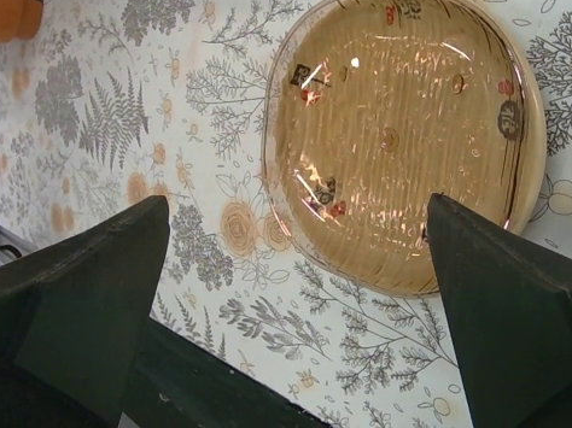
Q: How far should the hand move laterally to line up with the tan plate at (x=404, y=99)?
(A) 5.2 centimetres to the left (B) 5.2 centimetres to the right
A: (B)
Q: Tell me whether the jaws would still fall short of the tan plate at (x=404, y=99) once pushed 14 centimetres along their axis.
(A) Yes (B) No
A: (B)
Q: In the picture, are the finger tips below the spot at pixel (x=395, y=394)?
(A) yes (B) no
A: (B)
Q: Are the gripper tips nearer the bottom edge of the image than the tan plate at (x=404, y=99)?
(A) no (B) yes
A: (B)
